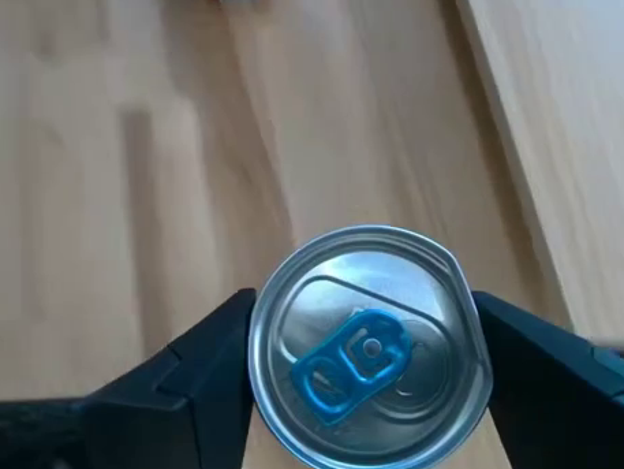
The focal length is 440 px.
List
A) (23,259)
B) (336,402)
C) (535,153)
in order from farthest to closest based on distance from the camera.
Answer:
1. (23,259)
2. (535,153)
3. (336,402)

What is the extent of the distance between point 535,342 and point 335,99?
8.80 inches

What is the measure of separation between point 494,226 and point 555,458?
0.203 meters

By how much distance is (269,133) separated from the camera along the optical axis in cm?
26.5

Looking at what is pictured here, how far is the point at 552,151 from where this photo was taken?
220 mm

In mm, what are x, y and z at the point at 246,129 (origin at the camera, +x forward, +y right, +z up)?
(265, -39, 63)

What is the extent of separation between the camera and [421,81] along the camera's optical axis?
276 millimetres

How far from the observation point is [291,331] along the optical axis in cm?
9.0

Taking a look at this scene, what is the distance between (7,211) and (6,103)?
0.067 meters

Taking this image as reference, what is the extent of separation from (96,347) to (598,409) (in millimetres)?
235

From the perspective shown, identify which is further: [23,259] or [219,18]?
[219,18]

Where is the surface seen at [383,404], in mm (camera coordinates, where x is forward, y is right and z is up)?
(86, 14, -33)

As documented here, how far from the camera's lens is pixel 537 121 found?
0.733ft

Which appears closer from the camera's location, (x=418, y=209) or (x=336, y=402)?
(x=336, y=402)

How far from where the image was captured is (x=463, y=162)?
0.264 metres

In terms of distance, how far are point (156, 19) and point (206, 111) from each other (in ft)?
0.236

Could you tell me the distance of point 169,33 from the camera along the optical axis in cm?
27.9

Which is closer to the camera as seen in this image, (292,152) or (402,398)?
(402,398)

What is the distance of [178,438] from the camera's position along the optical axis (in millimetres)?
55

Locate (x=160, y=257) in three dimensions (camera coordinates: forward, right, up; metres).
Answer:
(0.246, -0.083, -0.013)

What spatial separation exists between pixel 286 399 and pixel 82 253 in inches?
7.93

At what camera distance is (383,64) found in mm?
278

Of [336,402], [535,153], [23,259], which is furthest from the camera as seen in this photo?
[23,259]
